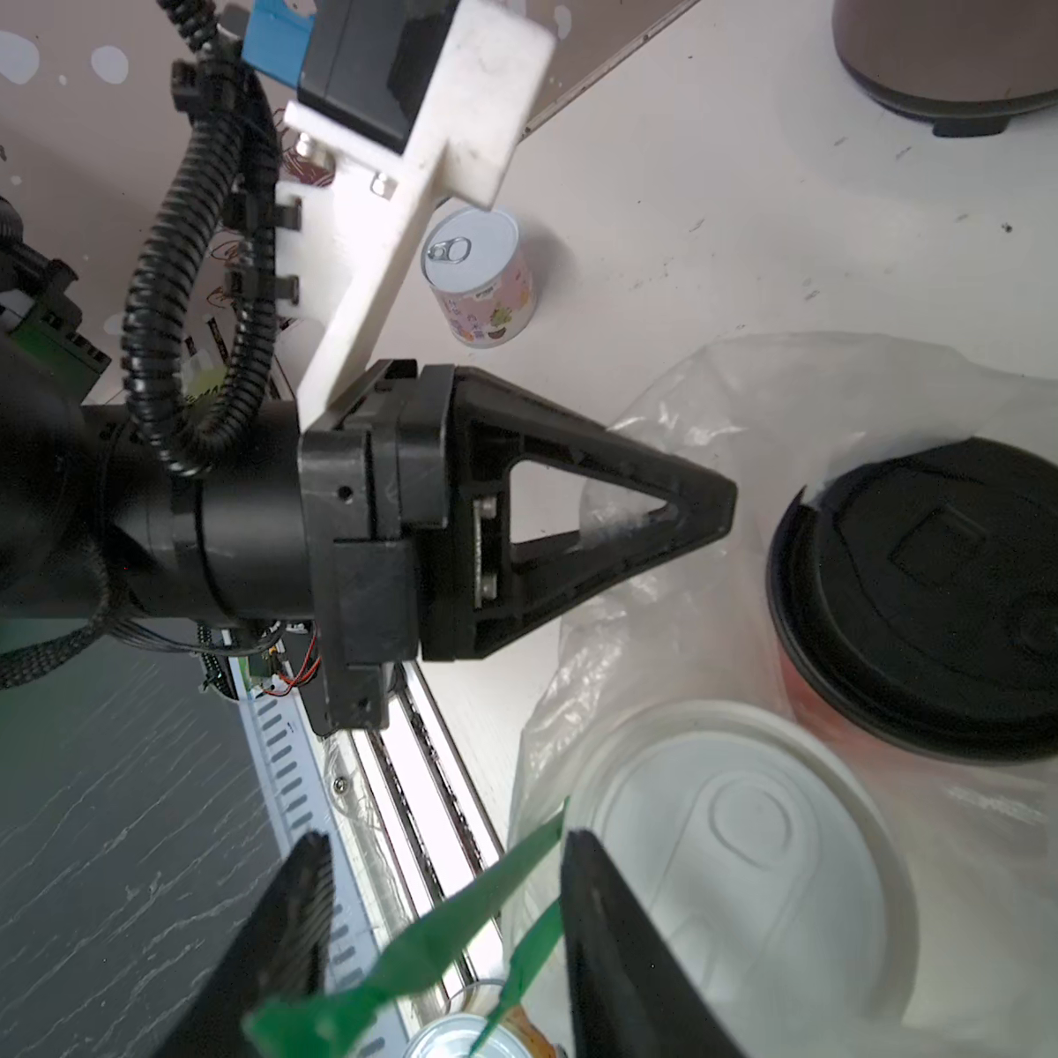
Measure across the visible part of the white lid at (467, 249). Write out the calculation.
True size ≈ 7.4 cm
Edges: (423, 272), (517, 224)
Size in pixels = √((517 - 423)² + (272 - 224)²) = 106 px
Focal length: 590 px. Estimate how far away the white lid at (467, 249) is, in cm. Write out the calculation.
Depth = focal length · true size / size in pixels = 590 · 7.4 / 106 = 41.2 cm
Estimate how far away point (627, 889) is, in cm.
7.9
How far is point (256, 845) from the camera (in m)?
0.395
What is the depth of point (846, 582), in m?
0.166
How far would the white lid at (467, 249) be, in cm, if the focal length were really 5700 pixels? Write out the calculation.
Depth = focal length · true size / size in pixels = 5700 · 7.4 / 106 = 397.9 cm
